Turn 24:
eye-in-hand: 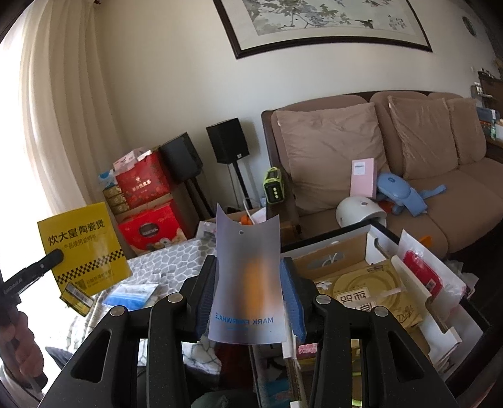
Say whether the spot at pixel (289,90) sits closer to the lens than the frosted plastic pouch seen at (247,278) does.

no

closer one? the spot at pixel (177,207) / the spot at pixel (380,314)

spot at pixel (380,314)

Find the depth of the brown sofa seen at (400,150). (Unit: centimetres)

85.3

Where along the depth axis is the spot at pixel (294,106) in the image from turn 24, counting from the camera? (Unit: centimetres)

94.3

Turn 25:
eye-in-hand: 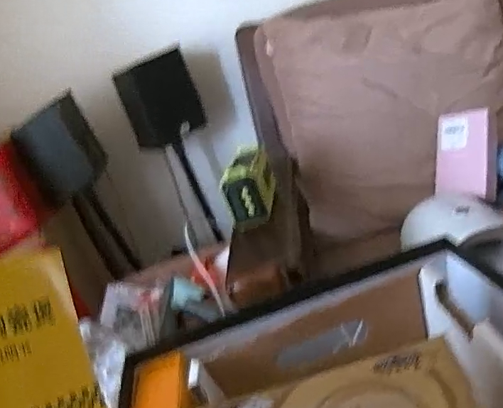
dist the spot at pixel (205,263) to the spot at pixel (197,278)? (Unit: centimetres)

4.6

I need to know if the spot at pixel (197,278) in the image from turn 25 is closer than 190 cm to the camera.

yes

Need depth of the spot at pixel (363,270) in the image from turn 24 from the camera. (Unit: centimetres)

19.5

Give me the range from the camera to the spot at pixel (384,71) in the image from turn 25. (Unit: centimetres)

85.7

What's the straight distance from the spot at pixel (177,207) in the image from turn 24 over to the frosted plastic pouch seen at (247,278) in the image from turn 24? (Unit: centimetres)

87.4

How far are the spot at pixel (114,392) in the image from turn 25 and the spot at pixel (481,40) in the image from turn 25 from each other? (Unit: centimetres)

94.9

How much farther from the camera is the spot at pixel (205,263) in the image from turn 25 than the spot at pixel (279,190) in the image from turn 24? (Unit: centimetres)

26.2

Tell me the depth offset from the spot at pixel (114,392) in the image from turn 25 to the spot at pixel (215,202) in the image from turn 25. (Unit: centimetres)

84.7

